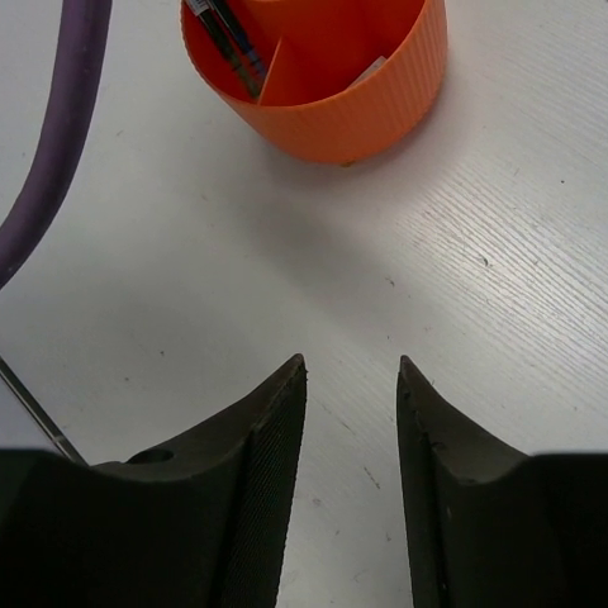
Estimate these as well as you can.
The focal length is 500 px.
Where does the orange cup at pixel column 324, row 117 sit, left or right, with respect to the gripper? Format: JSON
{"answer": "left"}
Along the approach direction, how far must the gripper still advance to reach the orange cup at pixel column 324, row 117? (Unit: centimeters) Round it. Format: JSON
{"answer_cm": 16}
